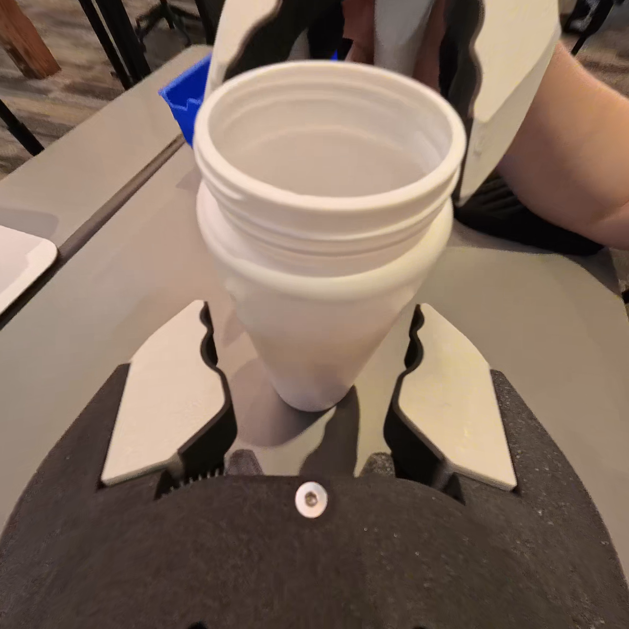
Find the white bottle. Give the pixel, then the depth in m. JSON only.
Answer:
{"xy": [323, 238], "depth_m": 0.054}

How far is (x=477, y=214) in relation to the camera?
1.029 feet

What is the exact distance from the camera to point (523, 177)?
26.6 cm

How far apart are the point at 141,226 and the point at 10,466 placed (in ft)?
0.81

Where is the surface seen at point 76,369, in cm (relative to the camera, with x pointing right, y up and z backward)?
(-20.9, -4.8, -23.2)

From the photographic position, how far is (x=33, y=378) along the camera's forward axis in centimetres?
22.7

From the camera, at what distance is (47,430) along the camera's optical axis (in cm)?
20.8

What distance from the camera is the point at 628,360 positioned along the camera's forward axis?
0.811ft

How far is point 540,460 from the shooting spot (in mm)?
61

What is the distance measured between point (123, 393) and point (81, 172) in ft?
1.46

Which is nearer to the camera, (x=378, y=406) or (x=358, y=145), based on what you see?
(x=358, y=145)

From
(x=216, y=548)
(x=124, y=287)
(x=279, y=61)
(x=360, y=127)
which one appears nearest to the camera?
(x=216, y=548)

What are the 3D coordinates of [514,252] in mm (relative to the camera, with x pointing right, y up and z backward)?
(234, 73, -309)

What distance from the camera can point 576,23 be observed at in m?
1.38

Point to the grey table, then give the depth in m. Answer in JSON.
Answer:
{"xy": [102, 273], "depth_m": 0.281}

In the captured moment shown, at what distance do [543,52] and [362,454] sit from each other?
228mm

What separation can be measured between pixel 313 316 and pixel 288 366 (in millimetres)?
50

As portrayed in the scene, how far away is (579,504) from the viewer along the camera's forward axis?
53mm

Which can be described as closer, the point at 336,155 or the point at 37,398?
the point at 336,155
